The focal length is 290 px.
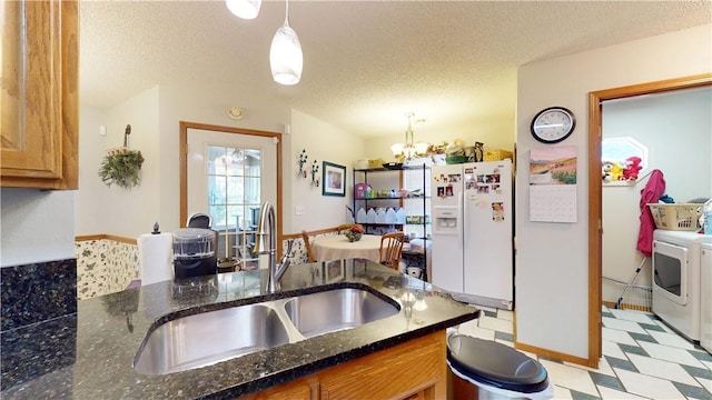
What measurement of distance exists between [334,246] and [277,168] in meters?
1.06

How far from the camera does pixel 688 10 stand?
1604 millimetres

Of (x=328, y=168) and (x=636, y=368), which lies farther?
(x=328, y=168)

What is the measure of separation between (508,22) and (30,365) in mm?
2427

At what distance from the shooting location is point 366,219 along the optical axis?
436 cm

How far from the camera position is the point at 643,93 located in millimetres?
1913

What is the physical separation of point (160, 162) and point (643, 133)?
193 inches

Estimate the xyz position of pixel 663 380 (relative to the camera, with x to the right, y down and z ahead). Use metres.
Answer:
(2.02, 1.19, 1.89)

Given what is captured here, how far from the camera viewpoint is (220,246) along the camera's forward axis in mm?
2863

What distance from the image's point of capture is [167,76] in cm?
243

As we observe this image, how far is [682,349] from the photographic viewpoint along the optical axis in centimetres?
226

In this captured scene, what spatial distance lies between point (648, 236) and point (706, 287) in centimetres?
84

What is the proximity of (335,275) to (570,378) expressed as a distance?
6.01 ft

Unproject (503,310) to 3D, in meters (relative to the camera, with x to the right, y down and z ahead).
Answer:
(1.60, 1.20, 3.12)

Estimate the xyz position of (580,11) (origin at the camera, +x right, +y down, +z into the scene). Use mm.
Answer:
(1262, -1062, 1617)

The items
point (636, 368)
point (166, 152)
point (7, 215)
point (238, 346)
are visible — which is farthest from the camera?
point (166, 152)

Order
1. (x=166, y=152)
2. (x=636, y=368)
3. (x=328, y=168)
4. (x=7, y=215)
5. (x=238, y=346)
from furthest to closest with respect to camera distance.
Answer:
(x=328, y=168), (x=166, y=152), (x=636, y=368), (x=238, y=346), (x=7, y=215)

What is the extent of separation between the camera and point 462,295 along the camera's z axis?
3352 millimetres

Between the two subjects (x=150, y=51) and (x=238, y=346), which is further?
(x=150, y=51)

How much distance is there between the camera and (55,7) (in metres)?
0.66

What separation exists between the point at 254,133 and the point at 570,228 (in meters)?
2.95

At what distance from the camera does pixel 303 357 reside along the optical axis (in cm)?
69

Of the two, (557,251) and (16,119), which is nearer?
(16,119)
